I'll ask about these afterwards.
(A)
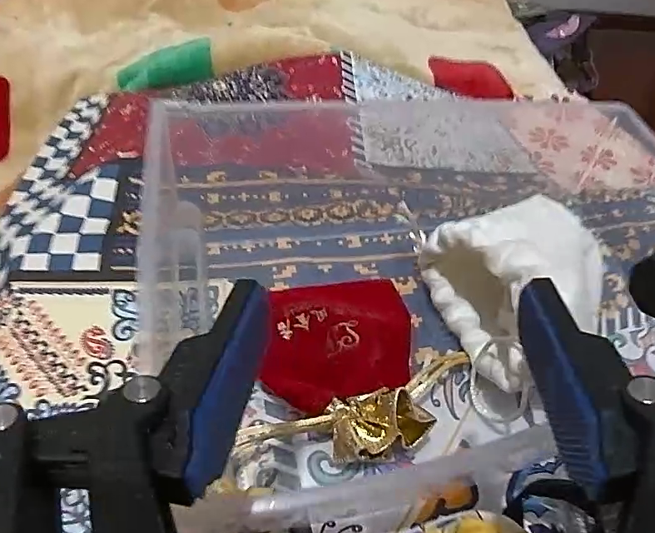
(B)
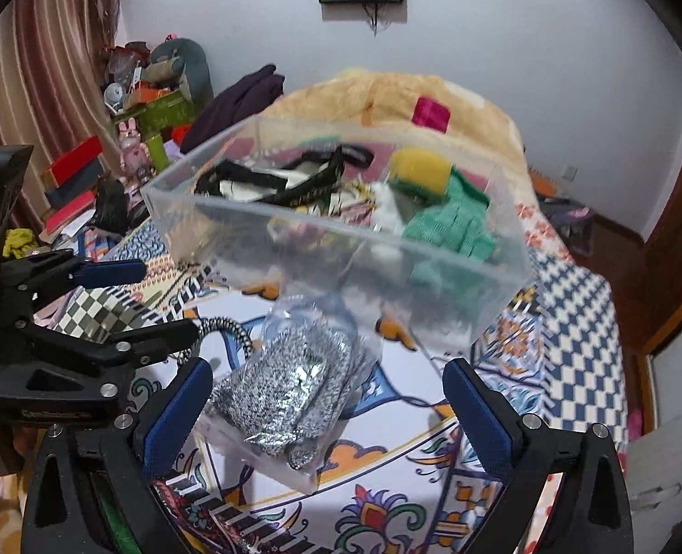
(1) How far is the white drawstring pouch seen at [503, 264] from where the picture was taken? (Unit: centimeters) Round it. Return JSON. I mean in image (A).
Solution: {"result_cm": 20}
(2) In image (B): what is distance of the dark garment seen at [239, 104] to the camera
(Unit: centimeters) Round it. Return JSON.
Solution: {"result_cm": 68}
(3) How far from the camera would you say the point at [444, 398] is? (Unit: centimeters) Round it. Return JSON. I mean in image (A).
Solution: {"result_cm": 21}
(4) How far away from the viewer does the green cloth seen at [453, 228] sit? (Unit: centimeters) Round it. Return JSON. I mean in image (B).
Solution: {"result_cm": 16}
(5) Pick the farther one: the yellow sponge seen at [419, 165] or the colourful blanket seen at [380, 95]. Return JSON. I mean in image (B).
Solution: {"result": "colourful blanket"}
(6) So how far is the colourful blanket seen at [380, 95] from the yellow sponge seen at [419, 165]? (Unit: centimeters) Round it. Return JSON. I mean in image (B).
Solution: {"result_cm": 54}
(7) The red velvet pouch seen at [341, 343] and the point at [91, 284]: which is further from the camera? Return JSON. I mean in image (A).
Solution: {"result": "point at [91, 284]"}
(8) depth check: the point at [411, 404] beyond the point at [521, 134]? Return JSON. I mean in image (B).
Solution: {"result": false}
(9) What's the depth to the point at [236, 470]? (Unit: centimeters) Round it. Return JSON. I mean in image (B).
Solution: {"result_cm": 12}
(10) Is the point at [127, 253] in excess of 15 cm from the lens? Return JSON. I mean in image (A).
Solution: {"result": true}
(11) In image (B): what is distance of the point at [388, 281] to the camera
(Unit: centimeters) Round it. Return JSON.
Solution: {"result_cm": 16}
